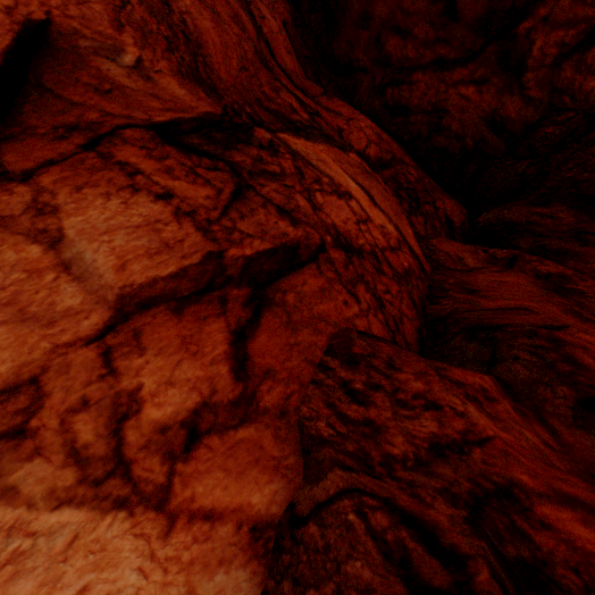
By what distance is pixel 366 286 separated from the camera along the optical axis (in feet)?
12.7

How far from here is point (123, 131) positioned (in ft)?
12.3

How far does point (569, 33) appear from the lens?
7067 mm

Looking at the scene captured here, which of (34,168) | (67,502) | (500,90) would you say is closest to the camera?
(67,502)

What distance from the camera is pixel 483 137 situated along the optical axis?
9.63 meters

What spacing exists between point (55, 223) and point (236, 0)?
703 centimetres

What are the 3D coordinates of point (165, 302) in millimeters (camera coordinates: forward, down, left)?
(2759, 37, 1004)

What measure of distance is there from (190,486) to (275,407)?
733 millimetres

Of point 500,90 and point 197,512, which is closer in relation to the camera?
point 197,512

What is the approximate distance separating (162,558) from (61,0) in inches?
244

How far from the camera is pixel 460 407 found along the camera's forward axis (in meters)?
2.33

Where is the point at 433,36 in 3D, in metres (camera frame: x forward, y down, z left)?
(8.32, -6.03, -3.14)

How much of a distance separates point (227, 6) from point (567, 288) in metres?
7.64

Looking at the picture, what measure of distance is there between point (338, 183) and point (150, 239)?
2723 mm

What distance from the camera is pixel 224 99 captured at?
5143 mm

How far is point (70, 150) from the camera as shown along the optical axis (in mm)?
3416

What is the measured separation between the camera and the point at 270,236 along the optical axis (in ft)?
11.5

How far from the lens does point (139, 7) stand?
5261 millimetres

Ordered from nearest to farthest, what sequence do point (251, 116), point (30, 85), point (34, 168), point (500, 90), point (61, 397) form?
1. point (61, 397)
2. point (34, 168)
3. point (30, 85)
4. point (251, 116)
5. point (500, 90)

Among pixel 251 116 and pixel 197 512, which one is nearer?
pixel 197 512

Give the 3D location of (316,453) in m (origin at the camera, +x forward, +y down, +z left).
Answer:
(2.40, 1.03, -0.12)

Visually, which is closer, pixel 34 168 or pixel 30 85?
pixel 34 168

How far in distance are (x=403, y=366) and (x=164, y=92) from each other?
443cm
